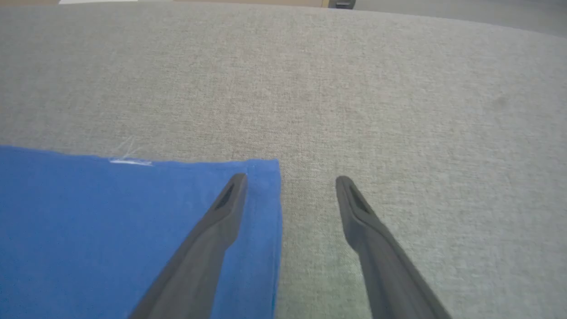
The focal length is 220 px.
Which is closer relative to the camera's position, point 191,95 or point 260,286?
point 260,286

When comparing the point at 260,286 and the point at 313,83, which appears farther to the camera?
the point at 313,83

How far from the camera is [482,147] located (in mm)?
147

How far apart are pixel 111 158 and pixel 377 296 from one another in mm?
157

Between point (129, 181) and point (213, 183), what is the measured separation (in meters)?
0.050

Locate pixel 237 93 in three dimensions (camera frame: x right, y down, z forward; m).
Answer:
(-0.033, -0.047, 0.162)

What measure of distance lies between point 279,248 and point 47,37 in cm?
27.0

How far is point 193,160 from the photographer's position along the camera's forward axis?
5.41 inches

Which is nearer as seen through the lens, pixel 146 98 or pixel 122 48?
pixel 146 98

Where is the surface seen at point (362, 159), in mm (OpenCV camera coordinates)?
(49, 0, 140)

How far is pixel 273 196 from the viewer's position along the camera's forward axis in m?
0.129

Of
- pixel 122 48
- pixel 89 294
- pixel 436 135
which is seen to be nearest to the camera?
pixel 89 294

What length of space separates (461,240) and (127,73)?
0.824 feet

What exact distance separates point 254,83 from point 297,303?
0.471 feet

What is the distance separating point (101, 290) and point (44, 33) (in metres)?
0.235

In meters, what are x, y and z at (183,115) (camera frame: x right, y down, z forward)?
(-0.069, -0.030, 0.152)

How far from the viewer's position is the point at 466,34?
0.666 feet

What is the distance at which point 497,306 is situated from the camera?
113 millimetres

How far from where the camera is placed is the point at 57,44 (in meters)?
0.182

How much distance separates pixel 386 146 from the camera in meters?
0.144

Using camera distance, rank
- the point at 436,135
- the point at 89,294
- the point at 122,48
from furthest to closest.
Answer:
the point at 122,48 > the point at 436,135 > the point at 89,294

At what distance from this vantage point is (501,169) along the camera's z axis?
0.459 ft

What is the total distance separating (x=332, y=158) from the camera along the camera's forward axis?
0.139m
